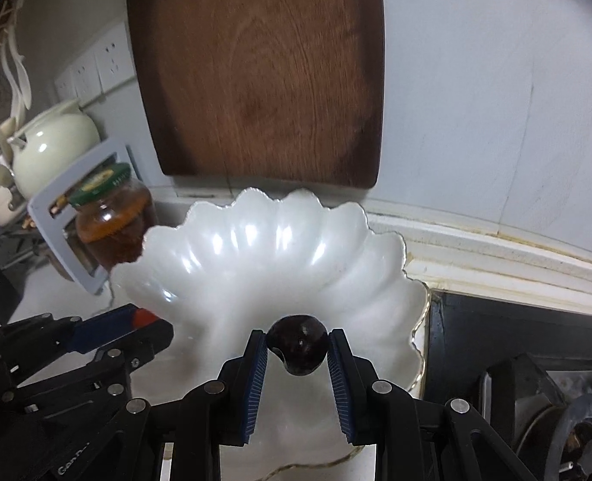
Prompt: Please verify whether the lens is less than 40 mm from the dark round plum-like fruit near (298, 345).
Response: no

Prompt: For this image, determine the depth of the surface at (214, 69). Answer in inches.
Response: It's 8 in away.

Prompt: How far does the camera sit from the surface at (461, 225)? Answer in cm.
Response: Approximately 26 cm.

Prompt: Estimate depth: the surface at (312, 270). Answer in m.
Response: 0.28 m.

